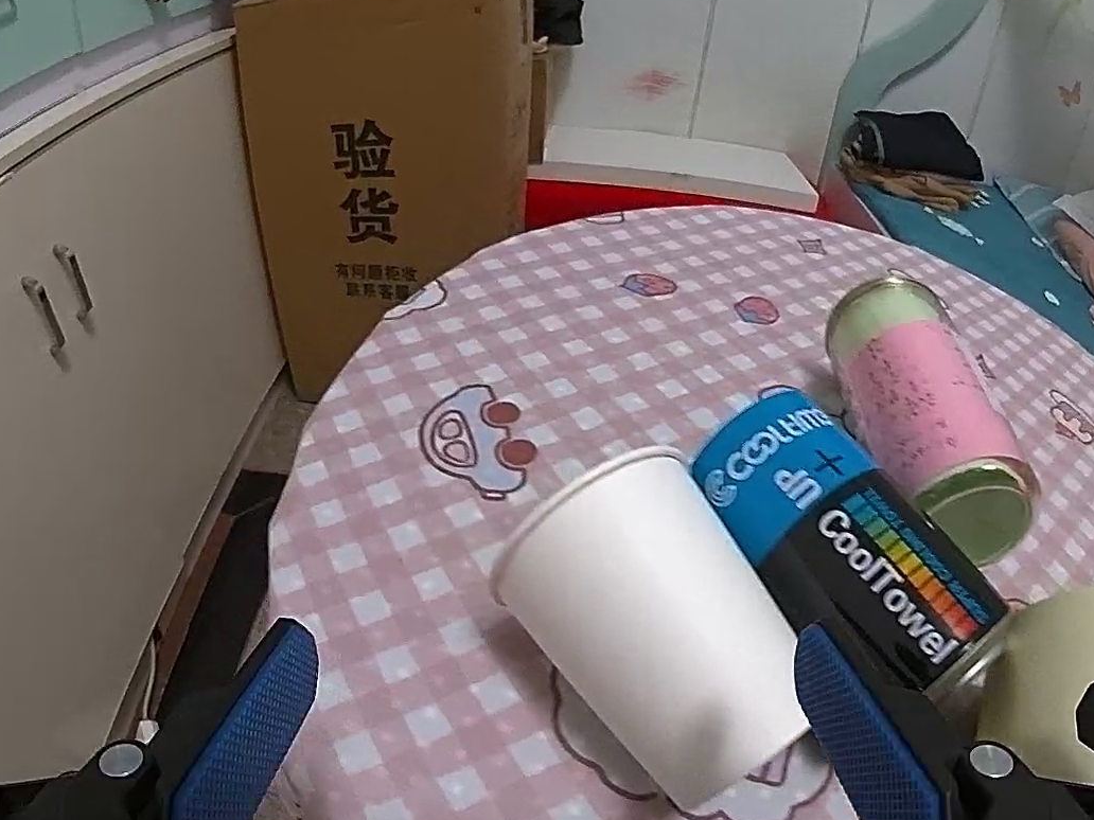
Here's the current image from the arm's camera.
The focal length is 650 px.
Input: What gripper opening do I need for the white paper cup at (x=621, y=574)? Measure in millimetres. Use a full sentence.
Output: The span of the white paper cup at (x=621, y=574) from edge to edge is 58 mm.
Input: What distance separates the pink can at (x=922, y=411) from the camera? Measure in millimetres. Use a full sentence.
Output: The camera is separated from the pink can at (x=922, y=411) by 222 mm.
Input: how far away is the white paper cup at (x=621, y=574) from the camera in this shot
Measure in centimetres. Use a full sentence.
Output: Looking through the camera, the white paper cup at (x=621, y=574) is about 16.2 cm away.
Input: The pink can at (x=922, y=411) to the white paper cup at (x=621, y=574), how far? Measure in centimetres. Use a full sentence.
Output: The vector from the pink can at (x=922, y=411) to the white paper cup at (x=621, y=574) has a length of 14.5 cm.
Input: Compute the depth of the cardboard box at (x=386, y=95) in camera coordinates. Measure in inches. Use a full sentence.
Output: From the viewpoint of this photo, the cardboard box at (x=386, y=95) is 33.6 in away.
